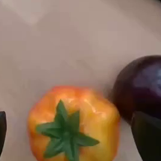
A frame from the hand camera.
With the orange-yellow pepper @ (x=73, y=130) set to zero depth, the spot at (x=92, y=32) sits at 7 centimetres.
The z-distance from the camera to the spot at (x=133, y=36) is 21 centimetres.
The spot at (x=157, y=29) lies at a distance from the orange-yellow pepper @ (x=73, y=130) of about 14 centimetres.
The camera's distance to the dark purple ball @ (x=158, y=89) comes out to 16 centimetres.
